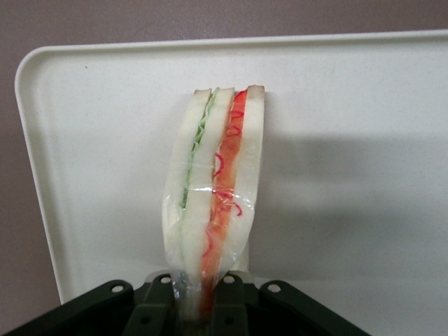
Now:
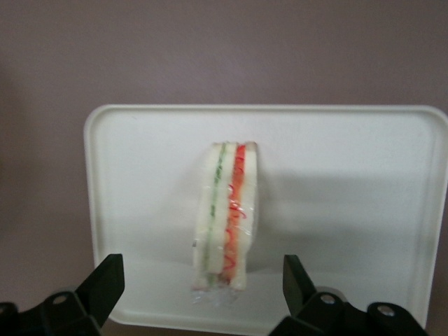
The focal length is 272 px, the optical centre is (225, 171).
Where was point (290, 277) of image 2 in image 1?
on the gripper
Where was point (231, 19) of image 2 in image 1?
out of view
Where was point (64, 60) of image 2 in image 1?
out of view
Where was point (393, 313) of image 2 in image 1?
on the gripper
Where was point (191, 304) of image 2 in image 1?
hidden
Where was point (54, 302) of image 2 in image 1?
on the gripper
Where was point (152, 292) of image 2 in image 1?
hidden
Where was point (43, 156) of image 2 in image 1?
out of view
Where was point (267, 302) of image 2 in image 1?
hidden
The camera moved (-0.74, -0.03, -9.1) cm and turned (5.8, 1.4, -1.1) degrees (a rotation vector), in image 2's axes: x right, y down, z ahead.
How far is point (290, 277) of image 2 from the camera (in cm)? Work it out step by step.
In image 1: it moves with the camera, so can't triangulate
Estimated depth ≈ 13.0 cm
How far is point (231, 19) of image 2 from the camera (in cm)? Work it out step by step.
In image 1: out of view, so can't triangulate
Estimated depth ≈ 27.2 cm
